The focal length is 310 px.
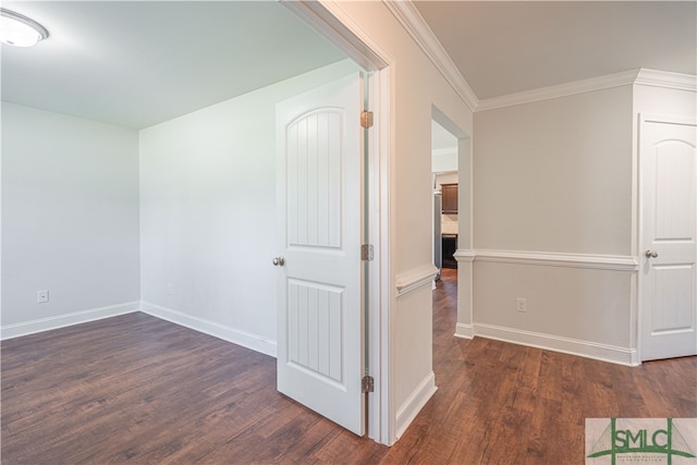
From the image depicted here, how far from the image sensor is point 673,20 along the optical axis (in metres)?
1.87

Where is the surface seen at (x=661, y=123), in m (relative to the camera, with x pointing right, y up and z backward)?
(2.57, 0.90, -2.57)

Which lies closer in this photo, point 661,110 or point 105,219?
point 661,110

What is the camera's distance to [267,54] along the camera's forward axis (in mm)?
2232

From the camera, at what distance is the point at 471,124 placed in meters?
3.08

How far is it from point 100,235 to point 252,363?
268 centimetres

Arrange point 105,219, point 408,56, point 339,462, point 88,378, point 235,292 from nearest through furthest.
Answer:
point 339,462, point 408,56, point 88,378, point 235,292, point 105,219

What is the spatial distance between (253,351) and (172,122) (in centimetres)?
273

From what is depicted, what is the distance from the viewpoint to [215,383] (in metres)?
2.31

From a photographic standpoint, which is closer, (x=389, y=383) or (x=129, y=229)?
(x=389, y=383)

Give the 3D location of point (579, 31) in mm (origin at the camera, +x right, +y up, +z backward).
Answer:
(1458, 1270, -1971)

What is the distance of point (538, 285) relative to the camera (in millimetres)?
2908

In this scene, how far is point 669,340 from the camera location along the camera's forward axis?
8.69 feet

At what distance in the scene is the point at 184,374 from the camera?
96.7 inches

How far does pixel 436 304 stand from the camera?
4465mm

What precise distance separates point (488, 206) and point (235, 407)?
2776 millimetres

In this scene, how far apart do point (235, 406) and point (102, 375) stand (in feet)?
4.13

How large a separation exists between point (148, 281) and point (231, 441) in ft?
9.97

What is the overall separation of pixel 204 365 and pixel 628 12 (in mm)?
3762

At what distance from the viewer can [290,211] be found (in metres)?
2.06

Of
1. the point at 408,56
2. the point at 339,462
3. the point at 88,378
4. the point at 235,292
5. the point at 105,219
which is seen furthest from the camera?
the point at 105,219

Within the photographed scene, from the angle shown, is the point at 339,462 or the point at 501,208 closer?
the point at 339,462

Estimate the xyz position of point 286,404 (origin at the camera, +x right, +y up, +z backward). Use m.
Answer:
(-0.40, -1.12, -2.04)
